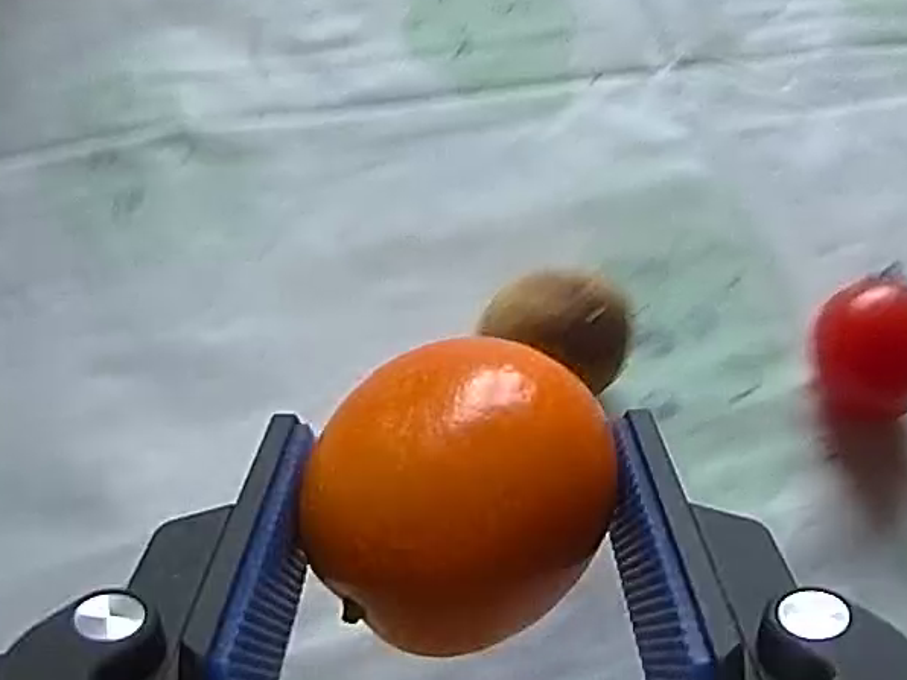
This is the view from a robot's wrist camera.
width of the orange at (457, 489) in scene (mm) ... 37
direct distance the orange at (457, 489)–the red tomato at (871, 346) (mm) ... 100
